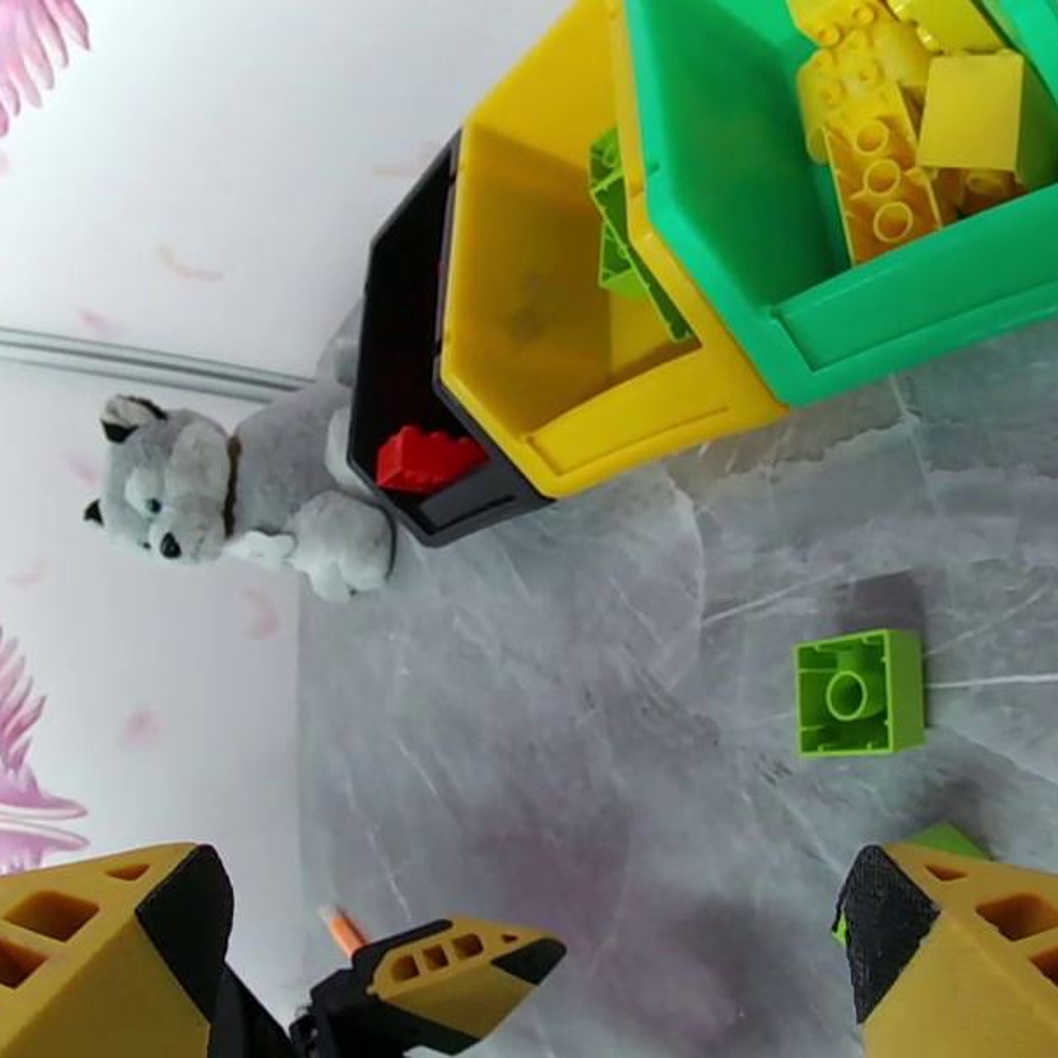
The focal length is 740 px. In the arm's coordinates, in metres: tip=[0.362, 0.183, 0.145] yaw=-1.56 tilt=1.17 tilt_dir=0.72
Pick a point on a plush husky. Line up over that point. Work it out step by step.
Plush husky: pixel (214, 496)
Where the gripper would land: (968, 791)
Error right in the image: about -0.393 m
Error up in the image: about 0.178 m
Image right, in the arm's axes = (cos(yaw), sin(yaw)) = (cos(-1.56), sin(-1.56)) = (0.011, -1.000)
Image up, in the arm's axes = (-sin(yaw), cos(yaw)) = (1.000, 0.011)
Move = error right * image right + error up * image up = -0.393 * (0.011, -1.000) + 0.178 * (1.000, 0.011) = (0.174, 0.395) m
Goal = tip + move = (0.362, 0.183) + (0.174, 0.395) = (0.536, 0.578) m
Distance to move = sqrt(0.174^2 + 0.395^2) = 0.432 m
Lined up already (within 0.02 m)? 0.432 >= 0.02, so no
